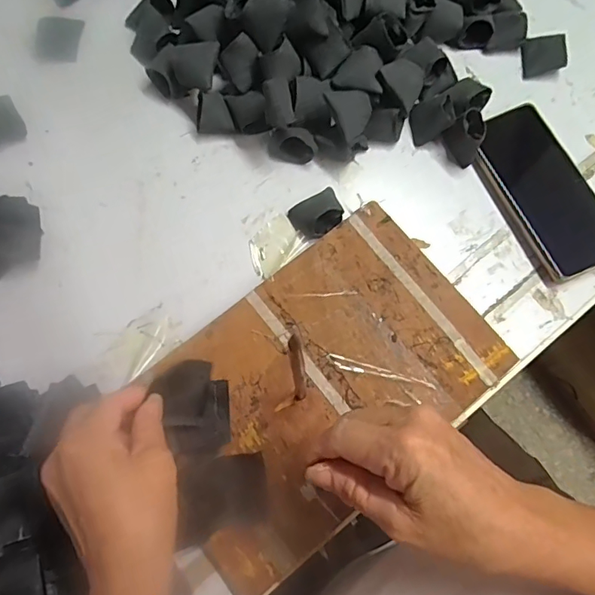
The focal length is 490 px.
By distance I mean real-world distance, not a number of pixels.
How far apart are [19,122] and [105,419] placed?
1.039 ft

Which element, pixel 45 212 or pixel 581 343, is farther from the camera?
pixel 581 343

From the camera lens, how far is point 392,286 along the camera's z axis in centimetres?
39.8

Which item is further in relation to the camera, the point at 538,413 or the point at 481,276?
the point at 538,413

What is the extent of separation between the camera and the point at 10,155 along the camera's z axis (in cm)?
43.6

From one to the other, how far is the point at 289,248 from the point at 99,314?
0.551 ft

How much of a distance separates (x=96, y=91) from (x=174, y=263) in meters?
0.186

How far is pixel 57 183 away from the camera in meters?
0.430

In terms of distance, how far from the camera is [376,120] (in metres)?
0.430

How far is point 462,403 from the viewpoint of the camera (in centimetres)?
37.6

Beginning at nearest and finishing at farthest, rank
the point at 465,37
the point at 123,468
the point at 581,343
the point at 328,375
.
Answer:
the point at 123,468, the point at 328,375, the point at 465,37, the point at 581,343

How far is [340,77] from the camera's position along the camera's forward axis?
16.64 inches

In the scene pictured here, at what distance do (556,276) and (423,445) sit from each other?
254 mm

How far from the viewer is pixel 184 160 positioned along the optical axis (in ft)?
1.431

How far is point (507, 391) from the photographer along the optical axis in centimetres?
113.6

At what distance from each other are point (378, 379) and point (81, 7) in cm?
46.0

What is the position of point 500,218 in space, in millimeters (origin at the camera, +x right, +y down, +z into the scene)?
(180, -70, 432)

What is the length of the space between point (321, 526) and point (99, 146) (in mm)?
372

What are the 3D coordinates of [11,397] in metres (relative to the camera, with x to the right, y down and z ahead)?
(-0.218, 0.076, 0.371)

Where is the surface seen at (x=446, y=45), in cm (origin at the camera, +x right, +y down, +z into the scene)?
(14.6, -24.7, 47.7)

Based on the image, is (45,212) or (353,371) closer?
(353,371)

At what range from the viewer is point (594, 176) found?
1.452ft

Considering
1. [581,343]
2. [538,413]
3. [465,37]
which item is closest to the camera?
[465,37]
